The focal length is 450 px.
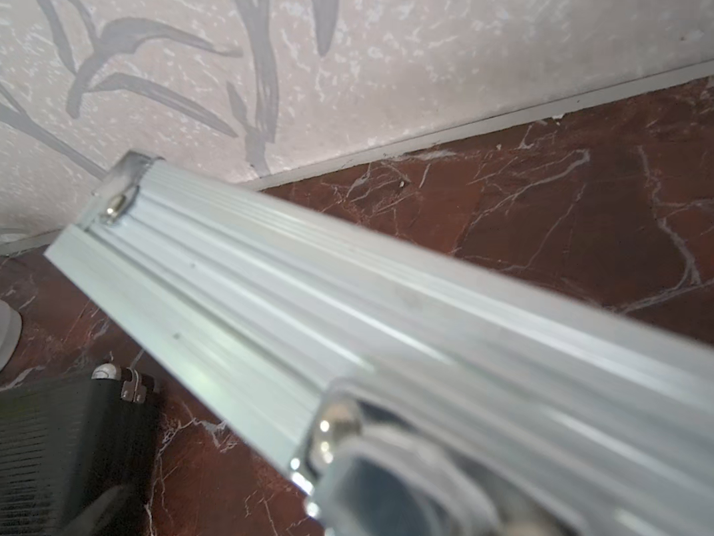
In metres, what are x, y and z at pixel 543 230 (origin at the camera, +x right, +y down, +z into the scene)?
(0.126, -0.024, 0.307)

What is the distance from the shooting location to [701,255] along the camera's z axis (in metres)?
0.261

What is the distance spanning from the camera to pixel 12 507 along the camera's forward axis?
337 millimetres

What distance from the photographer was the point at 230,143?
45.6 centimetres

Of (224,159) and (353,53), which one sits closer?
(353,53)

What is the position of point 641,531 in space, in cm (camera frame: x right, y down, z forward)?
(4.3, 3.7, 7.1)

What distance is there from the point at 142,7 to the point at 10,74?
17.4 centimetres

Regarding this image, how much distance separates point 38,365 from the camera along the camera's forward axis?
0.510 m

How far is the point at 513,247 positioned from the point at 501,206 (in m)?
0.034

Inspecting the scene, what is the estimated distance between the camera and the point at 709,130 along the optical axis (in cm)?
28.5

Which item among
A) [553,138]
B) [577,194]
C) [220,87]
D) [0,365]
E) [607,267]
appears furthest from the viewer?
[0,365]

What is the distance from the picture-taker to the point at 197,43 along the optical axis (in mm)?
356

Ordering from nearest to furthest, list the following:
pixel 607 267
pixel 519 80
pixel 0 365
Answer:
pixel 607 267
pixel 519 80
pixel 0 365

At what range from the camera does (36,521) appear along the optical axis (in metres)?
0.318

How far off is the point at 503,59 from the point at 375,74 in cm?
10.0

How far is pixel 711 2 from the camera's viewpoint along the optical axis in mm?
293

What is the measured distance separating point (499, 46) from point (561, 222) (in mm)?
132

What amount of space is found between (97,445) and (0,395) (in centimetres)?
15.0

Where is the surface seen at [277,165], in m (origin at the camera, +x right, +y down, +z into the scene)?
(-0.086, -0.103, 0.477)

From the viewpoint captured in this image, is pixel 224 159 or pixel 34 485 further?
pixel 224 159

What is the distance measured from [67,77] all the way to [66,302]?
260mm

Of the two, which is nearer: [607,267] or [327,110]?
[607,267]

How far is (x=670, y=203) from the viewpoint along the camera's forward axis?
27.9 centimetres
